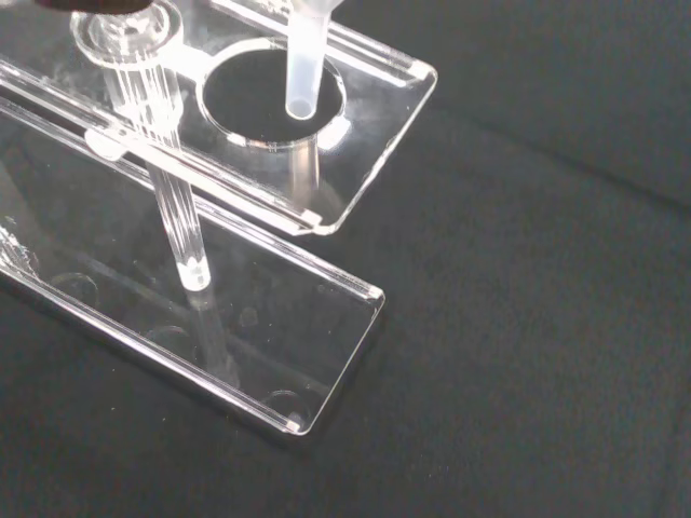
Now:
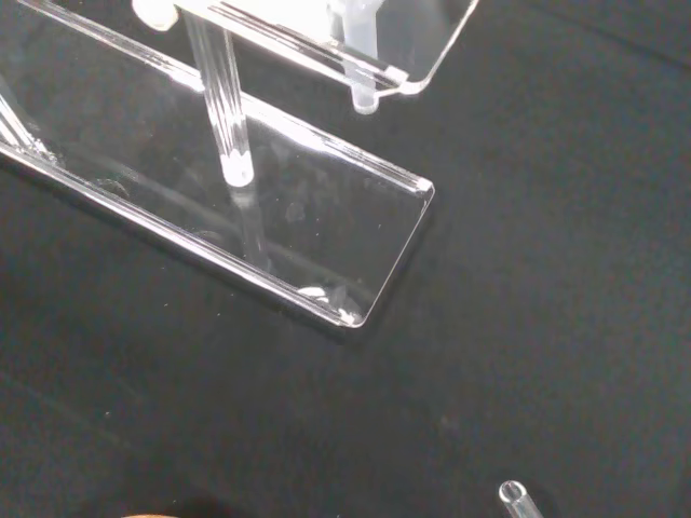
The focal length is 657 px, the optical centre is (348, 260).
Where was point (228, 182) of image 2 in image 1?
[185, 287]
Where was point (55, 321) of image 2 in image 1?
[2, 422]
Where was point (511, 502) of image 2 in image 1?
out of view
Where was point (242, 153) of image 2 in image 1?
[198, 260]
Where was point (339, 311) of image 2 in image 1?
[285, 417]
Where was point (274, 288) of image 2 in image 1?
[222, 393]
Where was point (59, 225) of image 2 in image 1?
[16, 325]
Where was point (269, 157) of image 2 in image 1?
[228, 262]
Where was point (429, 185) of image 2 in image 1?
[380, 292]
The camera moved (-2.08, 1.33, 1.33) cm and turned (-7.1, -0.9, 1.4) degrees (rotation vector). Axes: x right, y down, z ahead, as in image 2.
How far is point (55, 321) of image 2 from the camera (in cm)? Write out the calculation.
In image 1: (2, 422)
Lens distortion: small
Corrected for the turn = (2, 422) rotated by (7.1, 0.9, -1.4) degrees = (26, 345)
Shift in x = 26 - 55 = -29 px
Pixels from centre = 26 - 348 = -322 px
Depth = (focal length · move right - pixels from centre · move ahead) / shift = (657 · (-2.08) - (-322) · 1.33) / (-29) = (-1366.56 - (-428.26)) / (-29) = -938.3 / (-29) = 32.4 cm
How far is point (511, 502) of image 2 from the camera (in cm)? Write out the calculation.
In image 1: out of view, so can't triangulate
Estimated depth ≈ 30.8 cm
